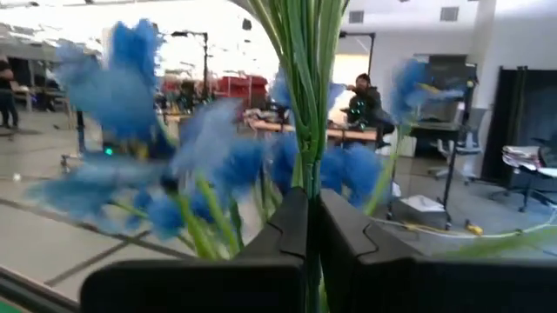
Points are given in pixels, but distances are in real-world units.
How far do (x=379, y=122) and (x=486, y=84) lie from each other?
2.462 meters

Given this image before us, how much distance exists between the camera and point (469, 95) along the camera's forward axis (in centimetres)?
222.1

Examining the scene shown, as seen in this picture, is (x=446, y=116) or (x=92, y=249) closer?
(x=92, y=249)

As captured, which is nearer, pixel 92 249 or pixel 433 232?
pixel 92 249

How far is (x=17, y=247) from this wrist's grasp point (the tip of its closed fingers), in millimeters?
2580

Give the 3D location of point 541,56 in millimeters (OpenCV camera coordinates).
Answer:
(3557, -1307, 3772)

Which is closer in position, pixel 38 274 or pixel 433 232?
pixel 38 274

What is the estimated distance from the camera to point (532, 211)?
2975 mm

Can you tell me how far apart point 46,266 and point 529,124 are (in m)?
5.140

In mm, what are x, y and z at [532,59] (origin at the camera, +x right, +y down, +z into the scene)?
(3468, -1287, 3812)

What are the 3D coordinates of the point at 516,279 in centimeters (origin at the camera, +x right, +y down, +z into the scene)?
(2.9, 1.5, 3.3)

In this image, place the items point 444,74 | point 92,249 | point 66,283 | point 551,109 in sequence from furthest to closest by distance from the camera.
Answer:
point 551,109, point 444,74, point 92,249, point 66,283

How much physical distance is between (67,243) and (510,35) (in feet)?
18.143

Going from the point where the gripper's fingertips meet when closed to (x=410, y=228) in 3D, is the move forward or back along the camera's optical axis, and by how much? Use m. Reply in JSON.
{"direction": "forward", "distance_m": 2.402}

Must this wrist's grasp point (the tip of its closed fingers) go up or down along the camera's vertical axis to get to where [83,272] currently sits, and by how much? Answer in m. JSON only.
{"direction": "down", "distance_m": 0.696}

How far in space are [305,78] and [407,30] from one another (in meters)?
5.237

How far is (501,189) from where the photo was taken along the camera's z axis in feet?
11.909

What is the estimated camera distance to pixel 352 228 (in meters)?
0.071

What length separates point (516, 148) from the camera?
10.316 feet

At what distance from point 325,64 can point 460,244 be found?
2.744 m

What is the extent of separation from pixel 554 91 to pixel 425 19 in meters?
1.974

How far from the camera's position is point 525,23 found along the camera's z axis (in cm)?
378.7

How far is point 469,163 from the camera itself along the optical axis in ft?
13.187

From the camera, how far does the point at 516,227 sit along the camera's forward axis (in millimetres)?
2607

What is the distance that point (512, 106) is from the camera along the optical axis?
370.8 centimetres

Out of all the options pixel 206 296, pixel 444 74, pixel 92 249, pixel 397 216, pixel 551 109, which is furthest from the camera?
pixel 551 109

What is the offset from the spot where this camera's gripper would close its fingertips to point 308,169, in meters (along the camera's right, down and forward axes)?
(0.001, -0.013, -0.006)
